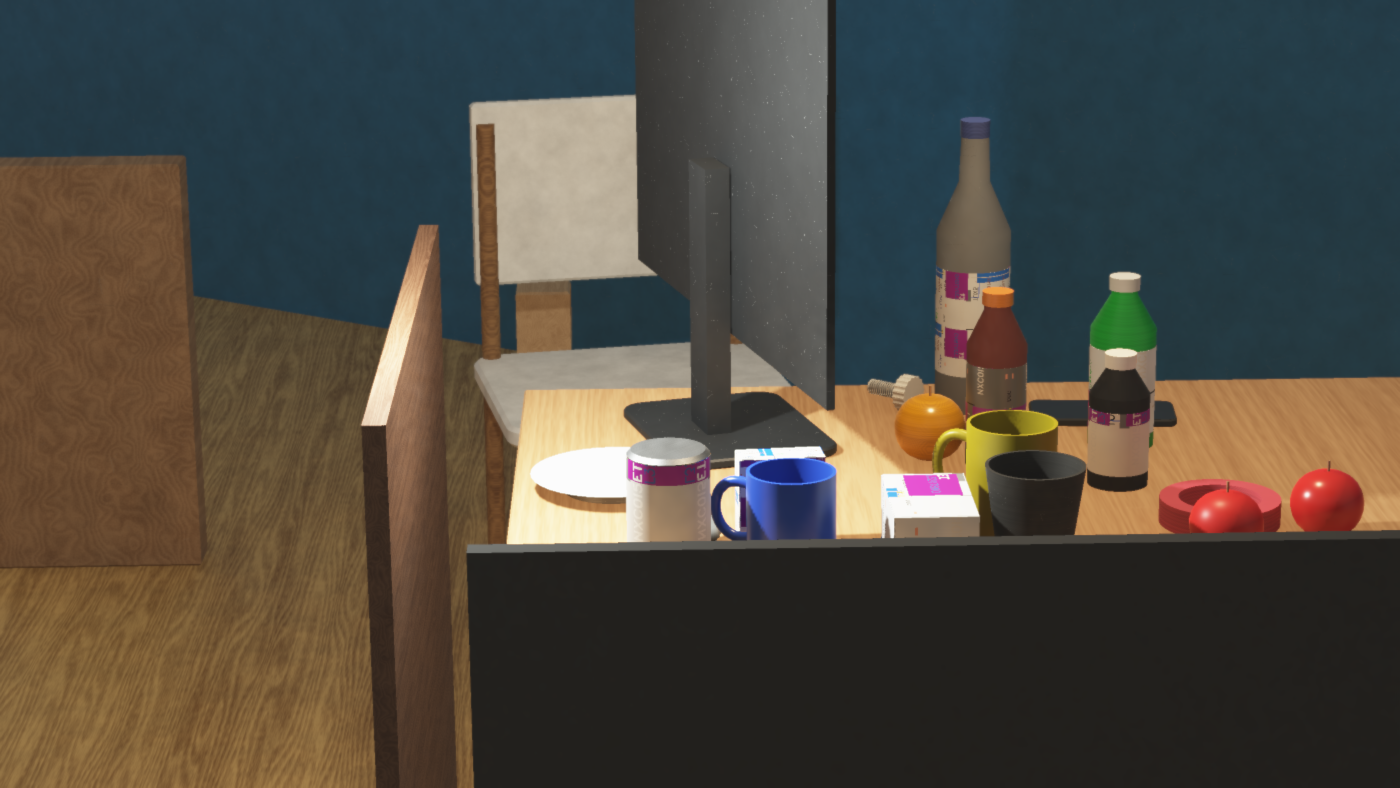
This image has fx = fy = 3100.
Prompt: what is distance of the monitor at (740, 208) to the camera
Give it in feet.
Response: 9.9ft

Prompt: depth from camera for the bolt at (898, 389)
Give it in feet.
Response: 10.4ft

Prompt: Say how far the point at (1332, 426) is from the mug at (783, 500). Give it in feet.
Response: 2.4ft

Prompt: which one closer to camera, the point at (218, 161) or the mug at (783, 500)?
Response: The mug at (783, 500)

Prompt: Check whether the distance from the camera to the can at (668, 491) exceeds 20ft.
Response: Nope

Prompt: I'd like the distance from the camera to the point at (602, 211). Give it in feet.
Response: 15.3ft

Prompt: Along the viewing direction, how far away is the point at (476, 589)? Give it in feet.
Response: 7.7ft

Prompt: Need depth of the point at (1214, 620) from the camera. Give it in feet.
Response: 7.8ft

